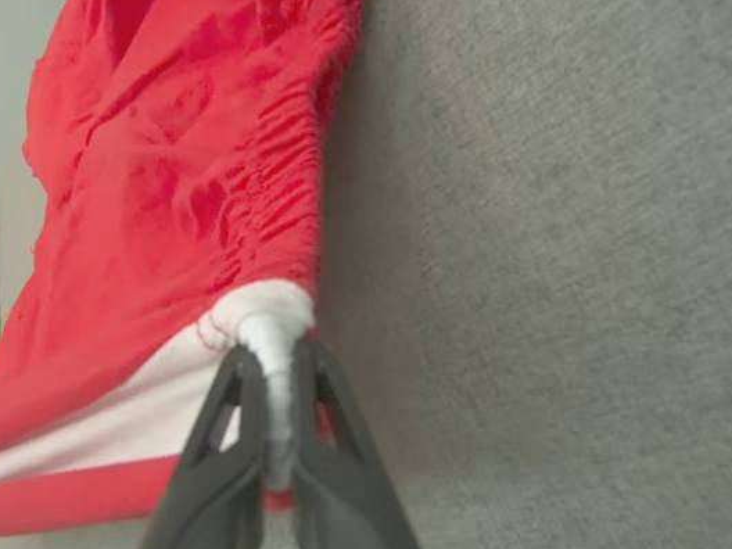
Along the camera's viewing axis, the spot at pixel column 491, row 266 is 5.4 inches out.
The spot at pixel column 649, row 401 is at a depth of 4.8 inches.
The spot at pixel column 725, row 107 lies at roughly 4.3 inches from the camera.
